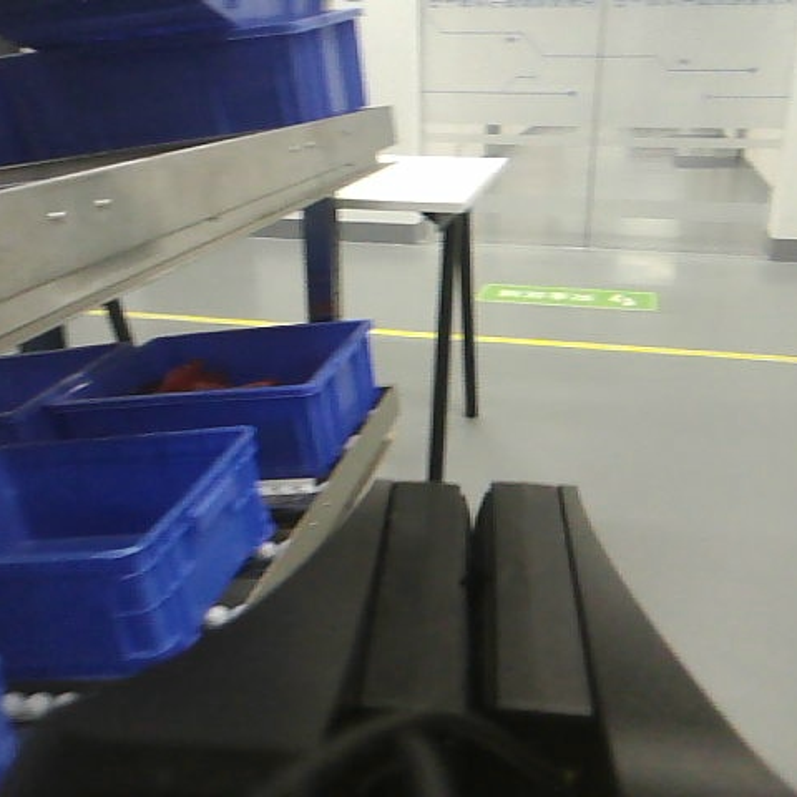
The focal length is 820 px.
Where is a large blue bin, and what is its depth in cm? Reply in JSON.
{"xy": [303, 419], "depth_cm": 120.5}
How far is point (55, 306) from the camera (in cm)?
65.5
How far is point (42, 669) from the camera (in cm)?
90.9
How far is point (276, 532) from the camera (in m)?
1.15
